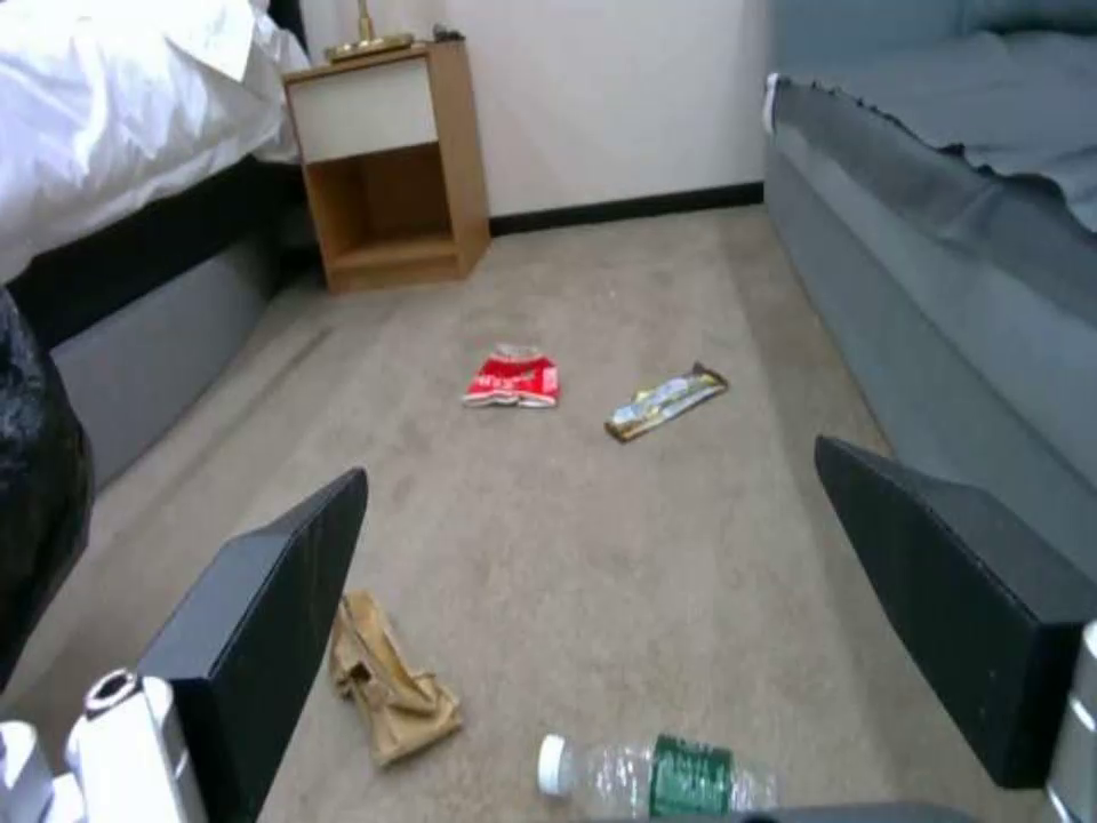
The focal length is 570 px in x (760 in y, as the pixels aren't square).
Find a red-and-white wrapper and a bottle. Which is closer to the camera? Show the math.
Red-and-white wrapper: pixel (515, 375), depth ≈ 99.1 cm
Bottle: pixel (675, 775), depth ≈ 39.1 cm
Depths: 39.1 < 99.1
Answer: bottle
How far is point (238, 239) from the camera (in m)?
1.370
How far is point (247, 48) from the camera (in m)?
1.135
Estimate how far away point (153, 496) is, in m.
0.907
